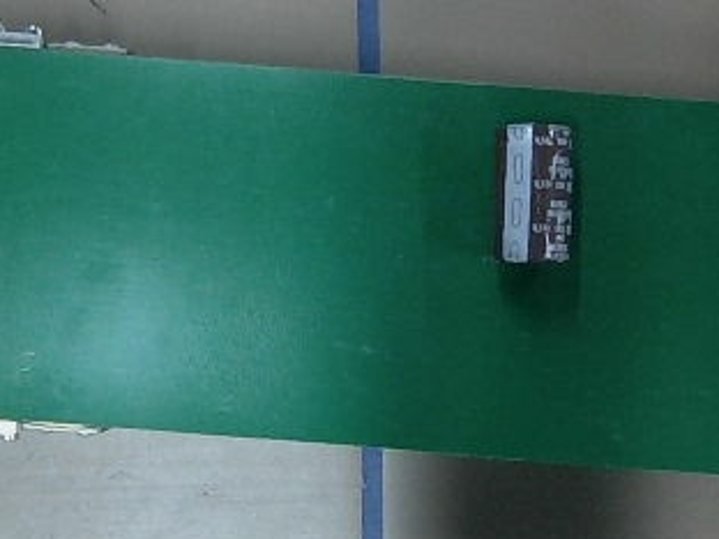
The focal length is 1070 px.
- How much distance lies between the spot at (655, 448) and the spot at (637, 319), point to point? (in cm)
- Roughly 5.3 centimeters.
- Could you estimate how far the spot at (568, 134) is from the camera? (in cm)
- Roughly 41.4 centimeters.
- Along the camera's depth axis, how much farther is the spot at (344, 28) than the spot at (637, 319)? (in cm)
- Roughly 7.1 centimeters.
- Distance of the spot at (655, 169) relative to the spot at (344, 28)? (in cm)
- Roughly 16.1 centimeters.
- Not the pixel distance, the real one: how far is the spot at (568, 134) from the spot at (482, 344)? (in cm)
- Roughly 8.9 centimeters.
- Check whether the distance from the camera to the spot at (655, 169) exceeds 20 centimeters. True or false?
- True.
